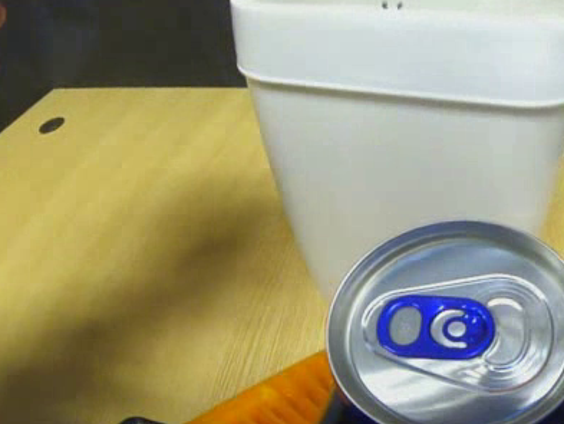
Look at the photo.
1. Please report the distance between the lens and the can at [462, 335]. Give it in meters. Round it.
The depth is 0.10 meters.
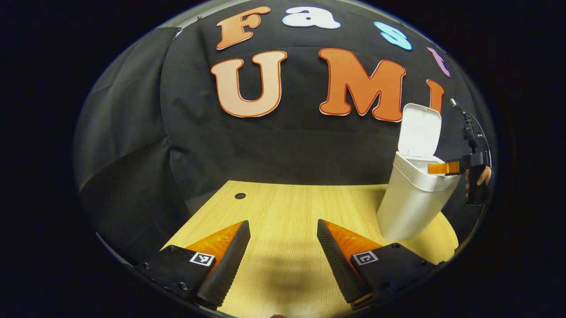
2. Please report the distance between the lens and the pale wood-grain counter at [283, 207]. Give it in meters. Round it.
The depth is 0.50 meters.
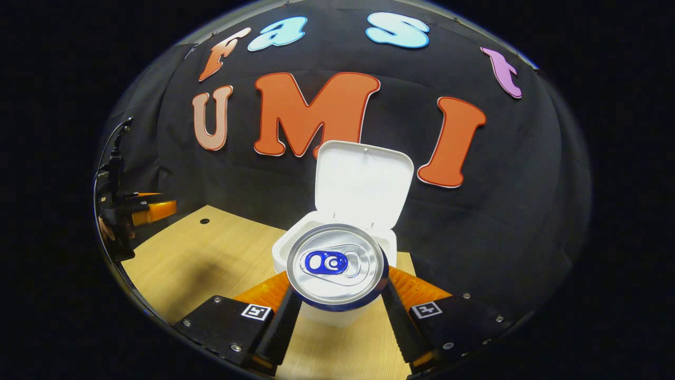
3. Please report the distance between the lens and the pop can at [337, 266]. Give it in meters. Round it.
The depth is 0.10 meters.
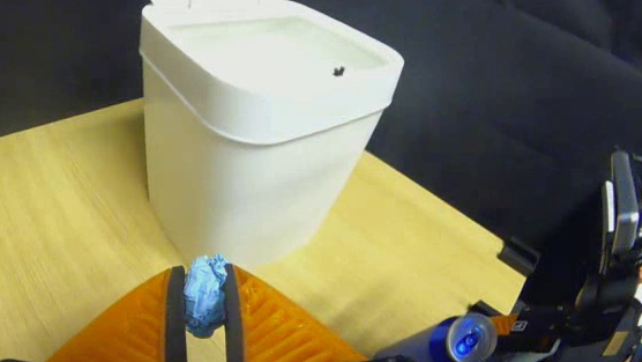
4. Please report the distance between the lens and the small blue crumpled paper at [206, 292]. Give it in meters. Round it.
The depth is 0.13 meters.
